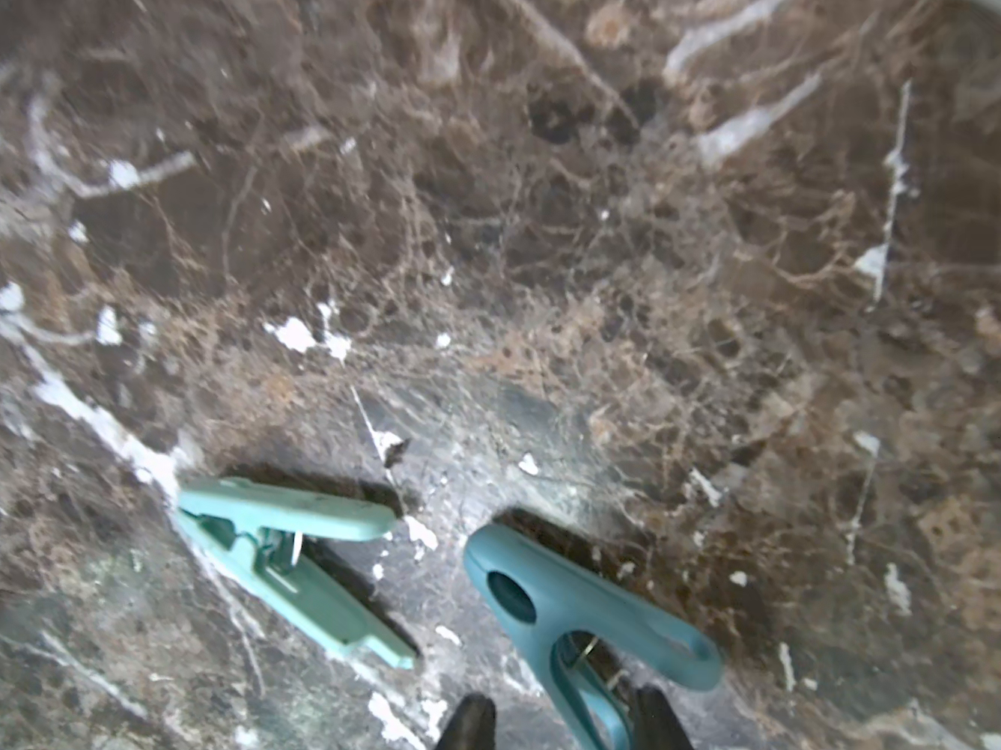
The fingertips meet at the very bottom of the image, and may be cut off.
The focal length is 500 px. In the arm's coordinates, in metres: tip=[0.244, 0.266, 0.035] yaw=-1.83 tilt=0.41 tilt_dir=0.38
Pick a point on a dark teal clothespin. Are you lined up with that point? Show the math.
Dark teal clothespin: at (582, 610)
Spot straight below the gripper: (581, 672)
Gap right in the picture ≈ 0.002 m
Gap up in the picture ≈ 0.016 m
Picture right, in the arm's axes = (cos(yaw), sin(yaw)) = (cos(-1.83), sin(-1.83)) = (-0.256, -0.967)
Picture up, in the arm's axes = (-sin(yaw), cos(yaw)) = (0.967, -0.256)
Move = gap right × picture right + gap up × picture up = 0.002 × (-0.256, -0.967) + 0.016 × (0.967, -0.256) = (0.015, -0.006) m
Goal = tip + move = (0.244, 0.266) + (0.015, -0.006) = (0.259, 0.260) m
Distance to move = √(0.015² + (-0.006)²) = 0.016 m
Lined up (within 0.02 m)? 0.016 < 0.02, so yes
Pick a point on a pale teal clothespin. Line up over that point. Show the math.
Pale teal clothespin: at (287, 563)
Spot straight below the gripper: (581, 672)
Gap right in the picture ≈ -0.076 m
Gap up in the picture ≈ 0.015 m
Picture right, in the arm's axes = (cos(yaw), sin(yaw)) = (cos(-1.83), sin(-1.83)) = (-0.256, -0.967)
Picture up, in the arm's axes = (-sin(yaw), cos(yaw)) = (0.967, -0.256)
Move = gap right × picture right + gap up × picture up = -0.076 × (-0.256, -0.967) + 0.015 × (0.967, -0.256) = (0.034, 0.070) m
Goal = tip + move = (0.244, 0.266) + (0.034, 0.070) = (0.278, 0.336) m
Distance to move = √(0.034² + 0.070²) = 0.078 m
Lined up before the move (within 0.02 m)? 0.078 ≥ 0.02, so no
